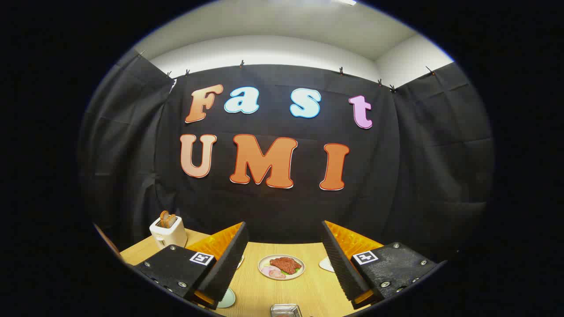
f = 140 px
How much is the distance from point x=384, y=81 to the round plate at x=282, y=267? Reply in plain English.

The real-world distance between point x=384, y=81 and the round plate at x=282, y=267 is approximately 206.5 centimeters.

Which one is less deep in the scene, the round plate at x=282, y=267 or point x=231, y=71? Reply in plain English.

For the round plate at x=282, y=267 versus point x=231, y=71, closer to the camera is the round plate at x=282, y=267.

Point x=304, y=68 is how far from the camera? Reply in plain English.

Point x=304, y=68 appears at a camera distance of 84.0 centimeters.

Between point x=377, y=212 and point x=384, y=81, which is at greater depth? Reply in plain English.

Depth comparison of point x=377, y=212 and point x=384, y=81: the farther is point x=384, y=81.

